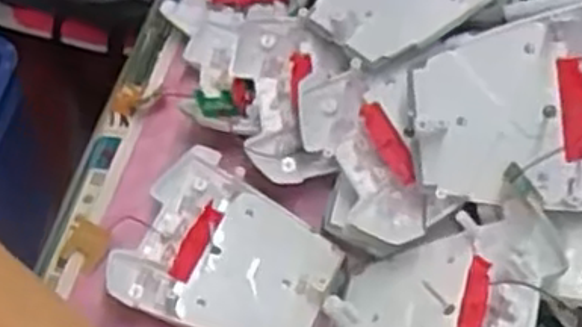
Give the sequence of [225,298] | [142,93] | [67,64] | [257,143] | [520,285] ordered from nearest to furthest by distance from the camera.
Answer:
[520,285]
[225,298]
[257,143]
[142,93]
[67,64]

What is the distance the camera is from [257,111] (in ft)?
1.68

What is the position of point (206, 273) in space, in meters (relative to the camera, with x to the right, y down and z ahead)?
(-0.044, 0.056, 0.460)

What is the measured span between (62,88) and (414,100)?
0.59 m

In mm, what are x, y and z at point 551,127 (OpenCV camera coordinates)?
(120, -16, 434)

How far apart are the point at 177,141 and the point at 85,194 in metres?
0.06

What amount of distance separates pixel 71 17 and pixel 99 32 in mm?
36

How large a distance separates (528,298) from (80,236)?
0.768ft

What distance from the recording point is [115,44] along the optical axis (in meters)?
0.97

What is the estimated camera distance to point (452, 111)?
1.468ft

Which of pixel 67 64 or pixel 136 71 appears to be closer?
pixel 136 71

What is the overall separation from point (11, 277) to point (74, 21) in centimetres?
62.2

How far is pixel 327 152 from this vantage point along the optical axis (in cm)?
48.2

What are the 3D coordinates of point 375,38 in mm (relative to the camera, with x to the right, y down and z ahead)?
(44, -66, 487)

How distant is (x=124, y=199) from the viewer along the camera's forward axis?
50.8 cm

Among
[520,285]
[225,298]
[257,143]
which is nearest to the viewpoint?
[520,285]

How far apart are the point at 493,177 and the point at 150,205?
0.620 ft

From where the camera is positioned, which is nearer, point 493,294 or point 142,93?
point 493,294

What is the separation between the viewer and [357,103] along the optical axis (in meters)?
0.48

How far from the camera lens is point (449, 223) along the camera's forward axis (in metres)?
0.45

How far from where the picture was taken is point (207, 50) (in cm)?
56.0

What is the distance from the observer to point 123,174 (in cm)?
51.8

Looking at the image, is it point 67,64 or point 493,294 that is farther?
point 67,64
